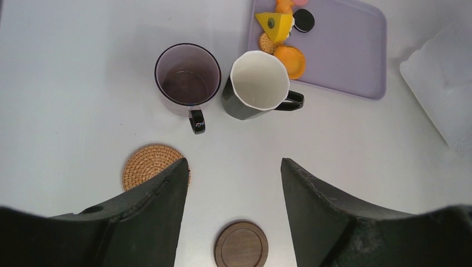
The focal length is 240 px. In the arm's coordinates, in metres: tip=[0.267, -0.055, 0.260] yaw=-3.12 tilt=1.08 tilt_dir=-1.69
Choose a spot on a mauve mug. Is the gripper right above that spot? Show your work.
Mauve mug: pixel (187, 72)
Going straight down, the gripper lands at: (197, 172)
Gap right in the picture ≈ -0.021 m
Gap up in the picture ≈ 0.166 m
Picture right, in the arm's axes = (cos(yaw), sin(yaw)) = (cos(-3.12), sin(-3.12)) = (-1.000, -0.022)
Picture up, in the arm's axes = (-sin(yaw), cos(yaw)) = (0.022, -1.000)
Move = gap right * picture right + gap up * picture up = -0.021 * (-1.000, -0.022) + 0.166 * (0.022, -1.000) = (0.025, -0.166) m
New position = tip + move = (0.267, -0.055) + (0.025, -0.166) = (0.292, -0.221) m
Distance to move = sqrt(0.025^2 + (-0.166)^2) = 0.168 m
Lined up (within 0.02 m)? 0.168 >= 0.02, so no
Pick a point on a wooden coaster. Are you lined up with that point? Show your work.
Wooden coaster: pixel (241, 246)
Going straight down, the gripper lands at: (197, 172)
Gap right in the picture ≈ 0.073 m
Gap up in the picture ≈ -0.119 m
Picture right, in the arm's axes = (cos(yaw), sin(yaw)) = (cos(-3.12), sin(-3.12)) = (-1.000, -0.022)
Picture up, in the arm's axes = (-sin(yaw), cos(yaw)) = (0.022, -1.000)
Move = gap right * picture right + gap up * picture up = 0.073 * (-1.000, -0.022) + (-0.119) * (0.022, -1.000) = (-0.076, 0.117) m
New position = tip + move = (0.267, -0.055) + (-0.076, 0.117) = (0.191, 0.062) m
Distance to move = sqrt((-0.076)^2 + 0.117^2) = 0.140 m
Lined up (within 0.02 m)? 0.140 >= 0.02, so no
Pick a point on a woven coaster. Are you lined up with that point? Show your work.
Woven coaster: pixel (156, 156)
Going straight down, the gripper lands at: (197, 172)
Gap right in the picture ≈ -0.064 m
Gap up in the picture ≈ 0.025 m
Picture right, in the arm's axes = (cos(yaw), sin(yaw)) = (cos(-3.12), sin(-3.12)) = (-1.000, -0.022)
Picture up, in the arm's axes = (-sin(yaw), cos(yaw)) = (0.022, -1.000)
Move = gap right * picture right + gap up * picture up = -0.064 * (-1.000, -0.022) + 0.025 * (0.022, -1.000) = (0.065, -0.024) m
New position = tip + move = (0.267, -0.055) + (0.065, -0.024) = (0.332, -0.079) m
Distance to move = sqrt(0.065^2 + (-0.024)^2) = 0.069 m
Lined up (within 0.02 m)? 0.069 >= 0.02, so no
